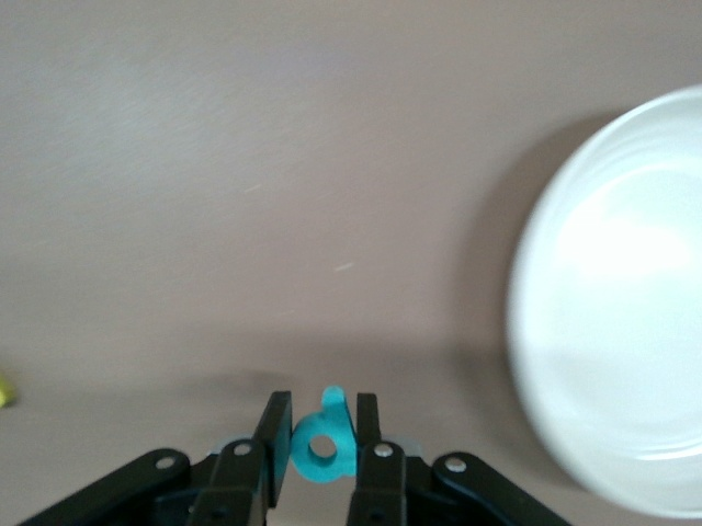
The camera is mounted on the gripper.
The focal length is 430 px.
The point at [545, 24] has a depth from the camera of 21 cm.
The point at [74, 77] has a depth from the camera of 18 cm.
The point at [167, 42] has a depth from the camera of 18 cm.
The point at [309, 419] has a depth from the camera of 14 cm.
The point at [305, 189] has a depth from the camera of 19 cm.
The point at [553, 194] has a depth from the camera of 18 cm.
